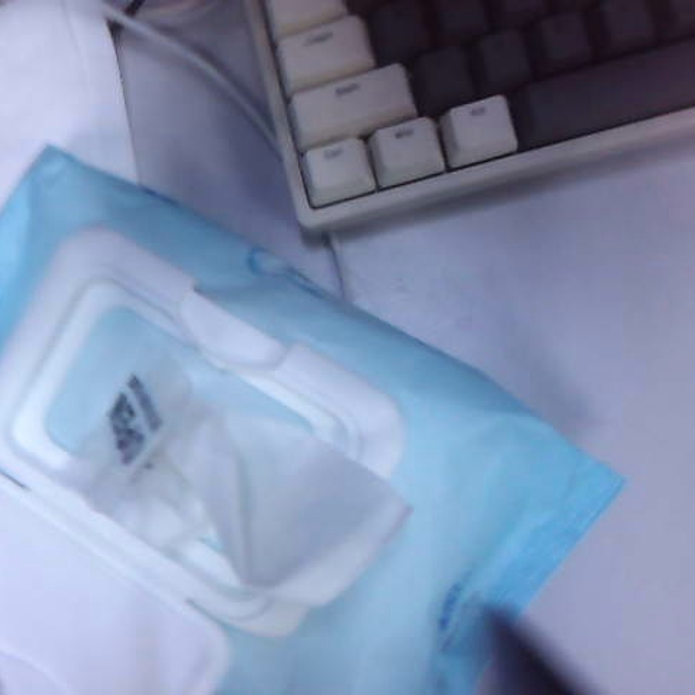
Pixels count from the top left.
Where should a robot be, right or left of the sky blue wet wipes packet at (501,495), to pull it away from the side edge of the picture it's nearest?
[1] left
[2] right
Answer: 1
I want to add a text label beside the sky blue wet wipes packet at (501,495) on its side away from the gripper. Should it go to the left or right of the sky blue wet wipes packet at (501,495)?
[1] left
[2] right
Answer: 2
